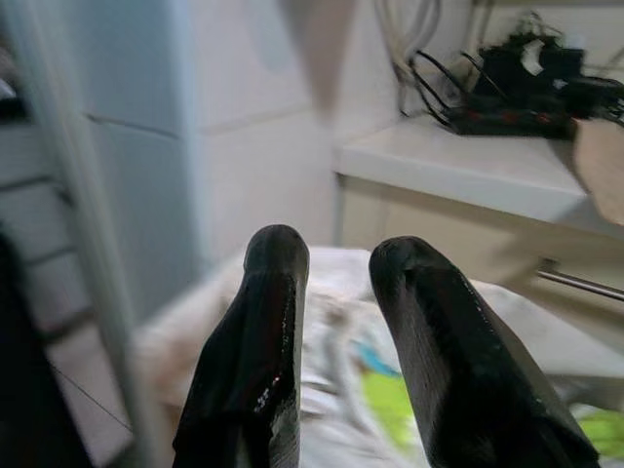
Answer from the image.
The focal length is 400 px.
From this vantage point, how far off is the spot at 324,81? about 40.3 cm
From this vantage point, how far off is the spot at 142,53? about 27.6 cm
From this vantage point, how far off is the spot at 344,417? about 25.5 cm
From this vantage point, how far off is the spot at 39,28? about 31.2 cm
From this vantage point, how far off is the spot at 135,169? about 33.7 cm
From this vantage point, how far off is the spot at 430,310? about 6.9 cm
